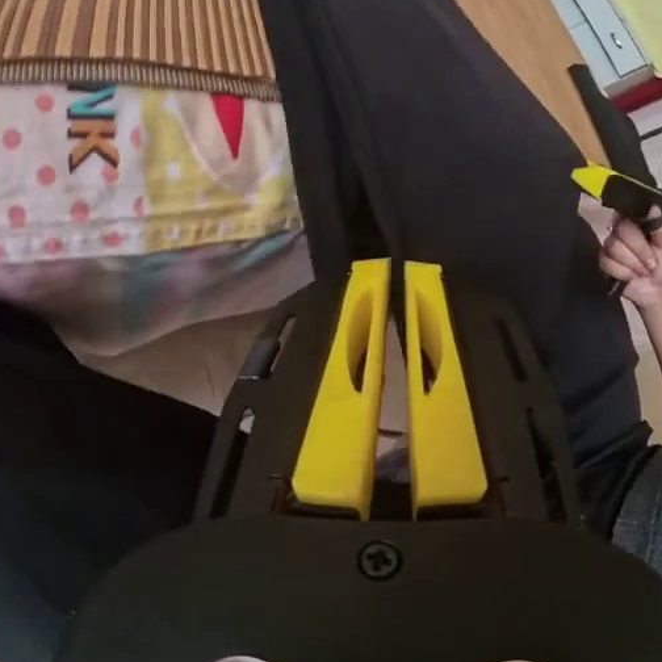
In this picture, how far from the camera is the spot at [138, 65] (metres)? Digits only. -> 0.148
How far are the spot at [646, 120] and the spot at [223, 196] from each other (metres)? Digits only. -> 2.841
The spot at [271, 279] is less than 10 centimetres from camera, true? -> no
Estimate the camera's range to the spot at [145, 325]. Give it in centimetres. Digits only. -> 33.6
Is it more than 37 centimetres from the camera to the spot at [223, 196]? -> no
